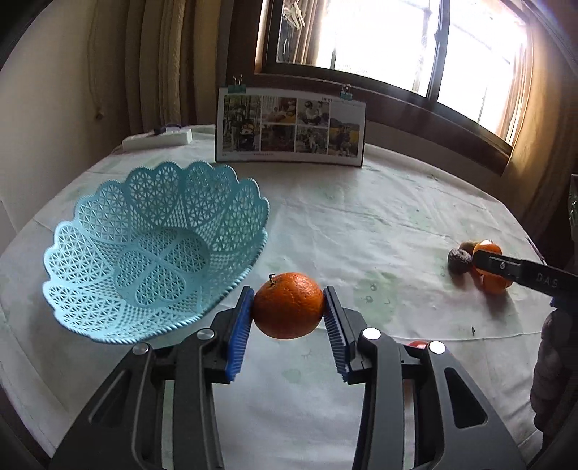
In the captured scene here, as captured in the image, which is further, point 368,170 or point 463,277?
point 368,170

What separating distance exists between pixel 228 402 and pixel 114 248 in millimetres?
194

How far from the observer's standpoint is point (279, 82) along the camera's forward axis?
677 millimetres

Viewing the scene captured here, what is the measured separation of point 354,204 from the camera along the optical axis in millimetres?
312

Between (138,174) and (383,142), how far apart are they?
794 mm

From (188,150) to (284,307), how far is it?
0.440 m

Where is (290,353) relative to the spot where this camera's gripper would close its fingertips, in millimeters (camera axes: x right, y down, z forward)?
(3, 50, 15)

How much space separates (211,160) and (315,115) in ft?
0.707

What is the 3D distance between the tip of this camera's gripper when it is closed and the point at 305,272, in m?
0.078

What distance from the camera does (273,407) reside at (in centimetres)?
11.3

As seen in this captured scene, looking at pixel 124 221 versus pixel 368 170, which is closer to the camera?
pixel 124 221

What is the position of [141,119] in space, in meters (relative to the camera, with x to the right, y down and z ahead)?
(-0.568, -0.460, 0.641)

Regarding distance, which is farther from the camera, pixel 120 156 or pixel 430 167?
pixel 430 167

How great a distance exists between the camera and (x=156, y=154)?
0.398 metres

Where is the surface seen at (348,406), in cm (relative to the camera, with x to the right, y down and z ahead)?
(4.2, 11.6, 11.6)

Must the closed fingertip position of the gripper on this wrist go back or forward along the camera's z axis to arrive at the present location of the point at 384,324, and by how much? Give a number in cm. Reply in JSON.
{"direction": "forward", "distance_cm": 3.8}

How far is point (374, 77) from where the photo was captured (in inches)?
29.10

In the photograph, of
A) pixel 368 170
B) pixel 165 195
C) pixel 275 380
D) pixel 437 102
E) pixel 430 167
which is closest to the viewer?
pixel 275 380

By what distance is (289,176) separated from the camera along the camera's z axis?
35.7 cm

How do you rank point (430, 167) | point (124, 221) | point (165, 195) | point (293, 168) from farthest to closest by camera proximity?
point (430, 167), point (293, 168), point (165, 195), point (124, 221)

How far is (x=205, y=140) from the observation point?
0.477 metres

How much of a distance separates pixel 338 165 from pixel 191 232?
0.317 meters

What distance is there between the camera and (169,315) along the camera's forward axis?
5.63 inches

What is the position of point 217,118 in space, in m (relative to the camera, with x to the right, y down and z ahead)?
(-0.124, -0.212, 0.344)

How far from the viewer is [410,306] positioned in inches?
7.26

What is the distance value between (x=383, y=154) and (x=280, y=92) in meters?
0.297

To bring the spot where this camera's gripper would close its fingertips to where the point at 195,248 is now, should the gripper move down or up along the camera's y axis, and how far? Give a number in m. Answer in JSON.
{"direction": "up", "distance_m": 0.023}
